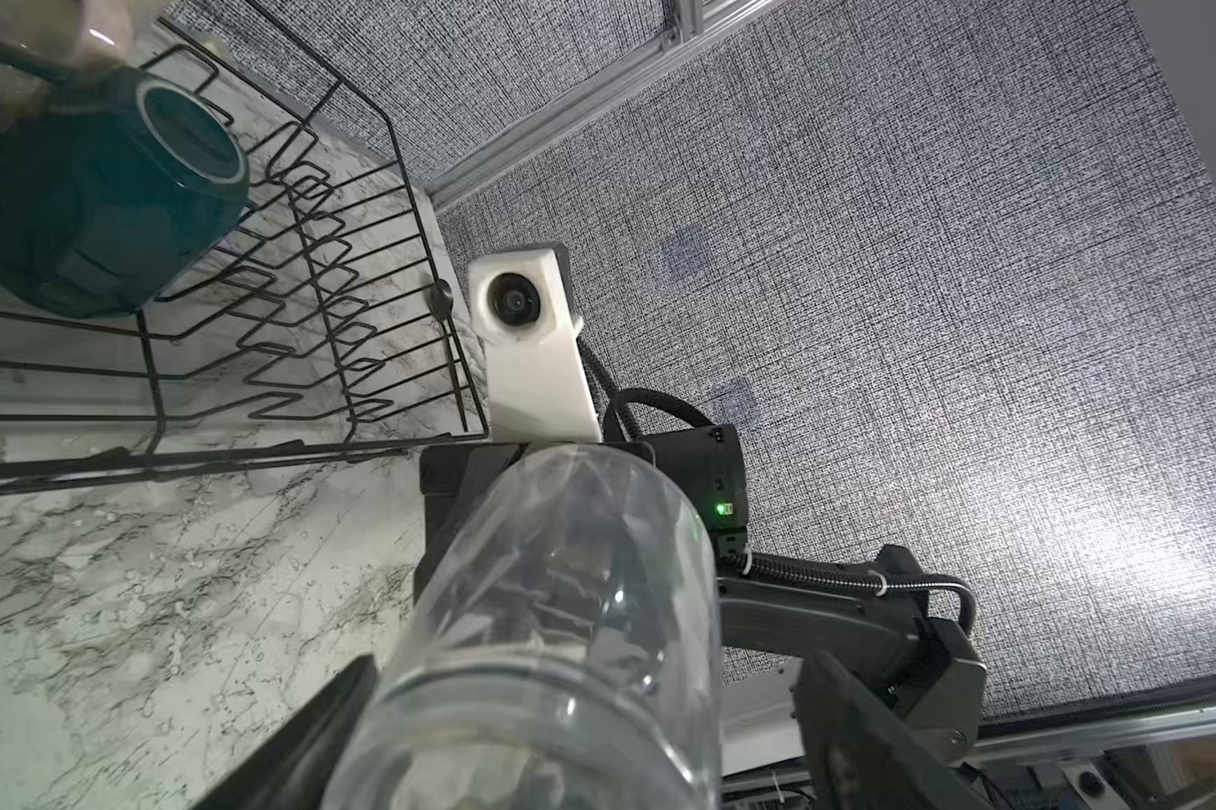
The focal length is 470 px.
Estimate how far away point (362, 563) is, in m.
0.400
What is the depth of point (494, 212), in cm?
80.3
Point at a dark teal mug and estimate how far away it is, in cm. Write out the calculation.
Position in the image: (110, 192)
Edge pixels: (46, 309), (95, 74)
Size in the image = √((95 − 46)² + (309 − 74)²) = 240 px
Actual size ≈ 11.3 cm
Distance from the camera = focal length × actual size ÷ size in the image = 470 × 11.3 ÷ 240 = 22.1 cm
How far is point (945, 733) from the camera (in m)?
0.319
